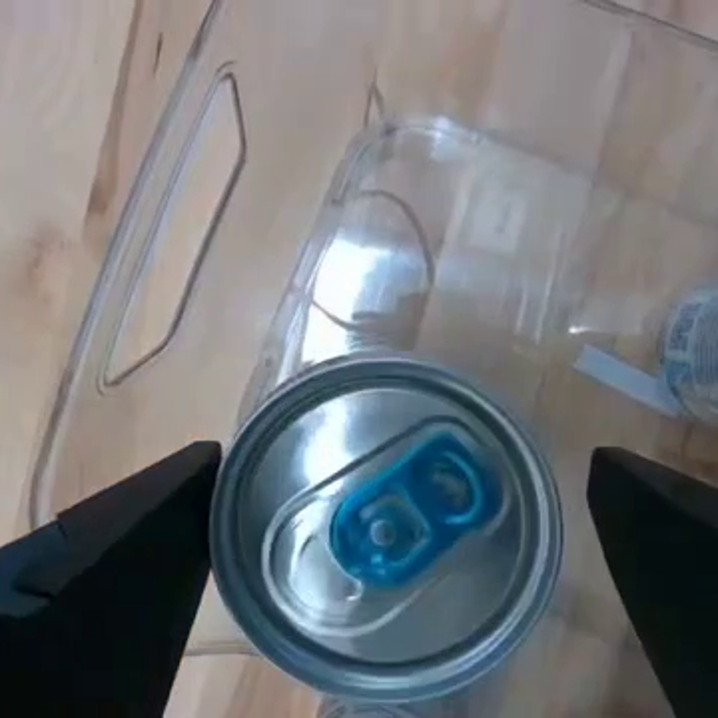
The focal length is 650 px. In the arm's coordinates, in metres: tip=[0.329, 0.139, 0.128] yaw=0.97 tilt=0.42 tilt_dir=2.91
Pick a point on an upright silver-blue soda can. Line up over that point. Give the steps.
Upright silver-blue soda can: pixel (385, 529)
Going straight down, the gripper lands at: (411, 478)
Gap right in the picture ≈ -0.002 m
Gap up in the picture ≈ -0.005 m
Picture right, in the arm's axes = (cos(yaw), sin(yaw)) = (cos(0.97), sin(0.97)) = (0.565, 0.825)
Picture up, in the arm's axes = (-sin(yaw), cos(yaw)) = (-0.825, 0.565)
Move = gap right · picture right + gap up · picture up = -0.002 · (0.565, 0.825) + (-0.005) · (-0.825, 0.565) = (0.003, -0.004) m
New position = tip + move = (0.329, 0.139) + (0.003, -0.004) = (0.332, 0.135) m
Distance to move = √(0.003² + (-0.004)²) = 0.005 m
Lined up already (within 0.02 m)? 0.005 < 0.02, so yes
